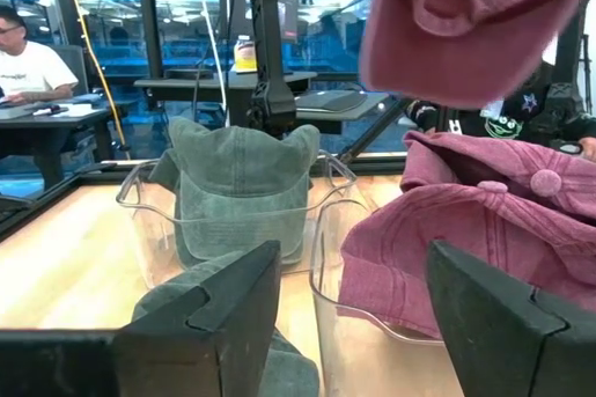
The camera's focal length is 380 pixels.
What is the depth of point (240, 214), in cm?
42.3
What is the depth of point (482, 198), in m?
0.233
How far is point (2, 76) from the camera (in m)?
1.928
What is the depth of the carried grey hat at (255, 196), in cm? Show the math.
Physical size: about 15.9 cm
Opposite edges: (175, 192), (307, 199)
Size in the image = sqrt((307 - 175)^2 + (199 - 192)^2) = 132 px
Depth = focal length * physical size / size in the image = 380 * 15.9 / 132 = 45.8 cm
